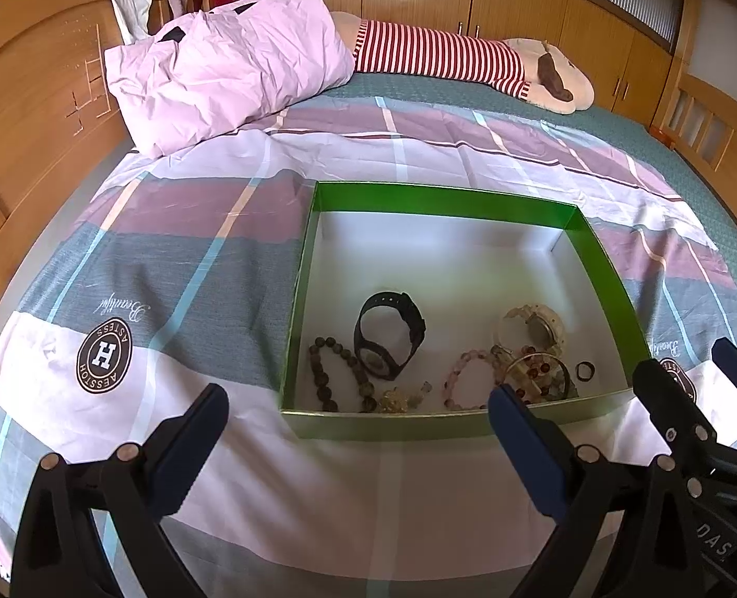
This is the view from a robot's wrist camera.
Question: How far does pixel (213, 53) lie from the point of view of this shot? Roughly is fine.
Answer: 40 cm

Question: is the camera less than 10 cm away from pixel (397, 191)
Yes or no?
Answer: No

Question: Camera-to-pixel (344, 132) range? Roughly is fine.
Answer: 49 cm

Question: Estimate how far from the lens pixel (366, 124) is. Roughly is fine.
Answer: 51 cm

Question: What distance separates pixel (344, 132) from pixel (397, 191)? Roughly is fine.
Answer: 28 cm

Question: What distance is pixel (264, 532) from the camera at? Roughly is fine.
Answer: 17 cm

